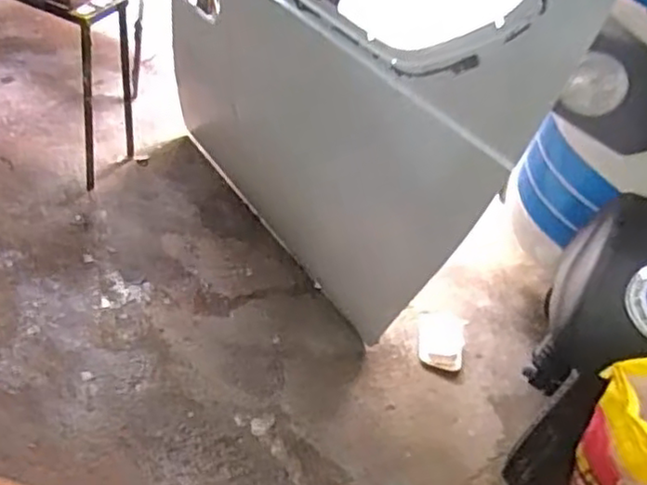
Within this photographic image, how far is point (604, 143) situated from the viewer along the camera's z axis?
154.6cm

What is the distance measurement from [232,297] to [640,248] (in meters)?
1.007

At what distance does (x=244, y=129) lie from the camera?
2.343 meters

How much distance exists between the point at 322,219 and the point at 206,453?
766mm

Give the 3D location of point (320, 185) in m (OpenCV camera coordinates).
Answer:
(-0.031, -0.164, 1.981)

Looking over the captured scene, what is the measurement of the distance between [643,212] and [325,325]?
0.824 meters

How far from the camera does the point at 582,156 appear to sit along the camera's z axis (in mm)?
1589

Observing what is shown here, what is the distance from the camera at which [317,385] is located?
1781 millimetres

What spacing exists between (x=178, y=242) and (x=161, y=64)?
91.4cm

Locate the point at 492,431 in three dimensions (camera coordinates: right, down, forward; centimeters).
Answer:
(40.4, 48.5, 182.0)

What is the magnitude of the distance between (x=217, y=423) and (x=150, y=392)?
0.610ft

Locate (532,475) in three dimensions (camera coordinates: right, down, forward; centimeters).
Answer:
(41.5, 49.0, 151.1)

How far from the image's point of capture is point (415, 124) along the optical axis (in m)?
1.530

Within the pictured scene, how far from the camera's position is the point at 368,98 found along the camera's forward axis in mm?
1626

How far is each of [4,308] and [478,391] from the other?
1289 millimetres

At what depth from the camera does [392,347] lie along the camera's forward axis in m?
1.929

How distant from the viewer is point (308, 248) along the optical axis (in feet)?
6.860

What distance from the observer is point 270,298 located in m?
1.988
